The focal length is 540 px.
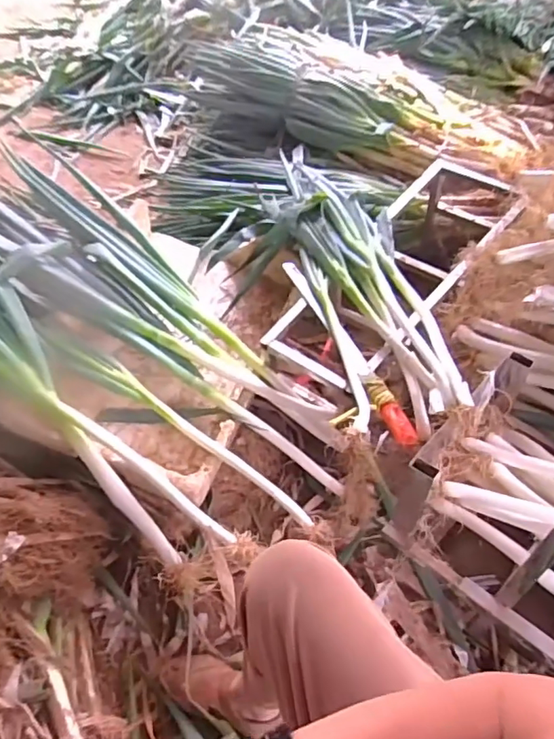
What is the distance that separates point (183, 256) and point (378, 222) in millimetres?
402

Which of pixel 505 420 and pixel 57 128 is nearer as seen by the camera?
pixel 505 420

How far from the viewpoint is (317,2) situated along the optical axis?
1721 millimetres

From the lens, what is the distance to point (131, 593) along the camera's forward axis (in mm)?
965

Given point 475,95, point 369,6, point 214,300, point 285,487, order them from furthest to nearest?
point 369,6, point 475,95, point 214,300, point 285,487

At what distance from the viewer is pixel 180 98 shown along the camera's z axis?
1852 mm

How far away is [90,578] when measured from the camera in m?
0.906

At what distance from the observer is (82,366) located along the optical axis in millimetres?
953

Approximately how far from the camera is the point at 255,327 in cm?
114.3

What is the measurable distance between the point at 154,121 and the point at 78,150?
26.5 centimetres

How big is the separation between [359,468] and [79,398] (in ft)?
1.787

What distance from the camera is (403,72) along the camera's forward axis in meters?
1.492

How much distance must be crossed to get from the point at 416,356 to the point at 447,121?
83.4 centimetres

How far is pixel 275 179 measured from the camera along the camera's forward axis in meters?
1.380

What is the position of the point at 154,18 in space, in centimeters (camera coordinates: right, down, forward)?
(-39.1, -110.8, 195.4)

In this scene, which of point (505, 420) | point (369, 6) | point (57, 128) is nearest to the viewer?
point (505, 420)

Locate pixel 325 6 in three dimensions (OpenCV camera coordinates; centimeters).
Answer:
(14.2, -100.6, 170.1)

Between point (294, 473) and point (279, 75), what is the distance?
1.024m

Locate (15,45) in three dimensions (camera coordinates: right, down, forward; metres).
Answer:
(-0.976, -1.184, 2.269)

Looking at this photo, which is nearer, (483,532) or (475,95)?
(483,532)

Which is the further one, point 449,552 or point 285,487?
point 285,487

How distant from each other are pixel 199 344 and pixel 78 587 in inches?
18.50

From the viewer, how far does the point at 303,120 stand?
4.882ft
